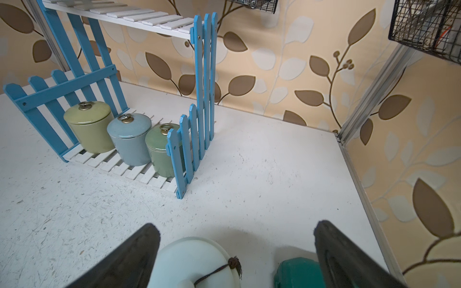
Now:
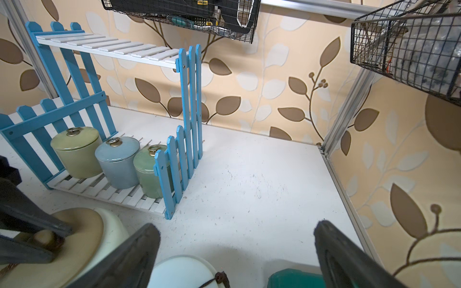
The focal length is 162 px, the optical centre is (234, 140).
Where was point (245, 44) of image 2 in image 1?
[265, 15]
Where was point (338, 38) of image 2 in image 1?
[373, 10]
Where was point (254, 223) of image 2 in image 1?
[265, 209]
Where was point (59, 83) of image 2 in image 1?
[70, 56]
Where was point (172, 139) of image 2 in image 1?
[185, 118]
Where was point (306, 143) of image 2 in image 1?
[322, 130]
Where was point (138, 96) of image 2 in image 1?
[149, 72]
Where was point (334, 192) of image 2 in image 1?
[349, 182]
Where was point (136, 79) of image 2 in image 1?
[147, 54]
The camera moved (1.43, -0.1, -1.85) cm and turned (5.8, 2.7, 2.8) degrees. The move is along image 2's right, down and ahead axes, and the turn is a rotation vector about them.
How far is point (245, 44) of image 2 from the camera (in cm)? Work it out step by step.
Same point in image 1: (265, 15)
Lens distortion: small, but non-square pixels can throw off triangulation
Depth ≈ 53.2 cm
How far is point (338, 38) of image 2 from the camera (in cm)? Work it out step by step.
Same point in image 1: (373, 10)
Lens distortion: small, but non-square pixels can throw off triangulation
Depth ≈ 48.8 cm
